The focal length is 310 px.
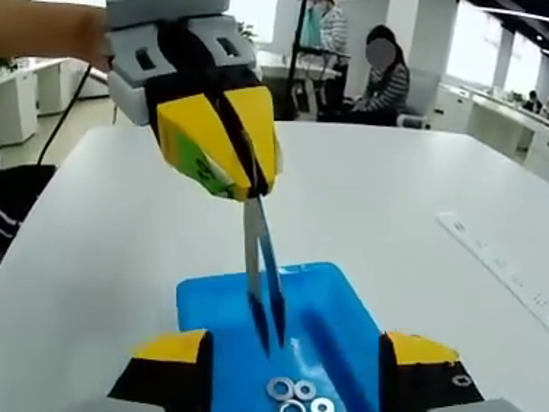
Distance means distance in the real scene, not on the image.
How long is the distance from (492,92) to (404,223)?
5.637m

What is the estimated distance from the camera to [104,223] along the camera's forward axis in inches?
13.00

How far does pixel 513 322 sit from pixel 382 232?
20.1 centimetres

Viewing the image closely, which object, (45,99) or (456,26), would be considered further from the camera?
(456,26)

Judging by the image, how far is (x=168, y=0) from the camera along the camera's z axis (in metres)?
0.138

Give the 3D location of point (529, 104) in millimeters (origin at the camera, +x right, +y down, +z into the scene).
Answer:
(4238, -1702, 3616)

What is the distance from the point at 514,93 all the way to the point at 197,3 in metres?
5.767

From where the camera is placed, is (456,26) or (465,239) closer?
(465,239)

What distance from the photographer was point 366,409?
6.65 inches

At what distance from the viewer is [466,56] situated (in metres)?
4.044

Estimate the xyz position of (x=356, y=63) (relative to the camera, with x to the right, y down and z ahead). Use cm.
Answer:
(112.8, -202.4, 390.5)

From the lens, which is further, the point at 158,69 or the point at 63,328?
the point at 63,328

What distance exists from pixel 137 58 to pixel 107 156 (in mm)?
430

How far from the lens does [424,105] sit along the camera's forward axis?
7.199ft

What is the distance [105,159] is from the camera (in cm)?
48.1

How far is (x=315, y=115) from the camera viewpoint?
7.494ft

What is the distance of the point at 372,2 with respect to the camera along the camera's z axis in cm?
375.9

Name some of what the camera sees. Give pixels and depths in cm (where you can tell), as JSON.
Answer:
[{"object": "tweezers", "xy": [255, 267]}, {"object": "power strip", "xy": [516, 271], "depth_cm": 30.7}]
